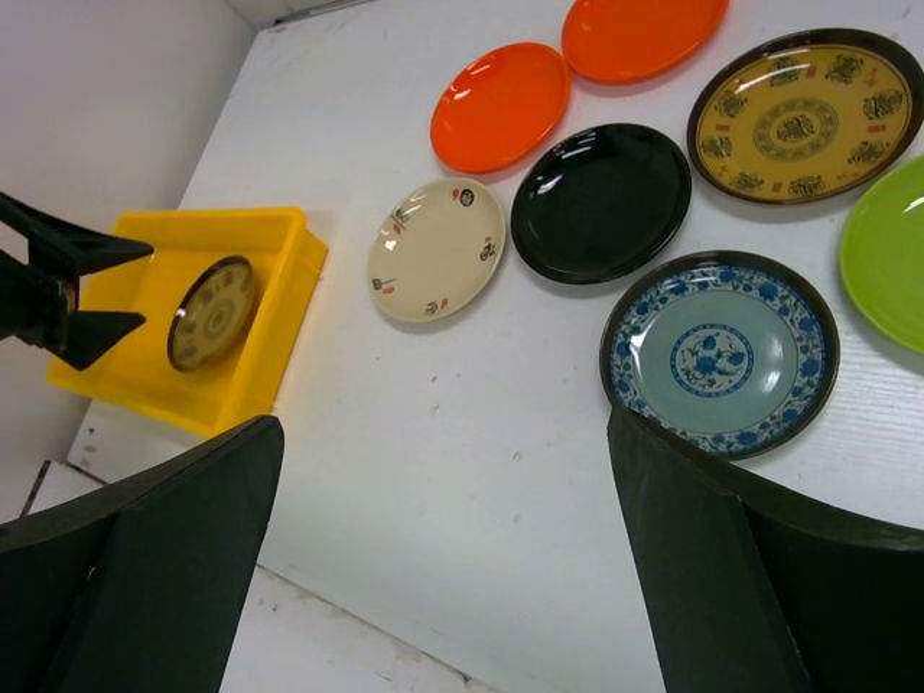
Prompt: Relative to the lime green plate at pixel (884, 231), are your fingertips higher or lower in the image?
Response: lower

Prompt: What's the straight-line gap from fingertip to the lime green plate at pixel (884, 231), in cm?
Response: 36.2

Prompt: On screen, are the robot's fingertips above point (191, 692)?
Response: yes

